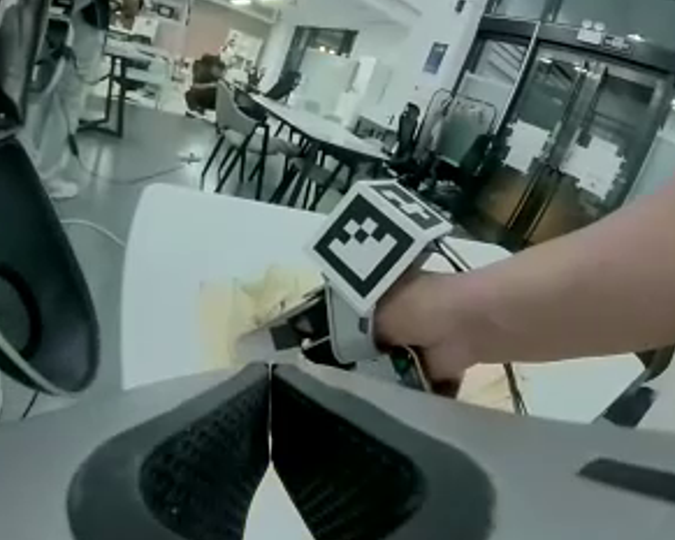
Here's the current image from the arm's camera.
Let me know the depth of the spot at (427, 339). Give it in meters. roughly 0.244 m
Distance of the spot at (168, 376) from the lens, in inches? roughly 11.7 in
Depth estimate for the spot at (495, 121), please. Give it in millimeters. roughly 4144 mm
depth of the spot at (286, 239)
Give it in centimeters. roughly 62.5 cm
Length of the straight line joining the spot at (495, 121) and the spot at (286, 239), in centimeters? roughly 448.7 cm
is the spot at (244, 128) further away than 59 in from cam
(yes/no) yes
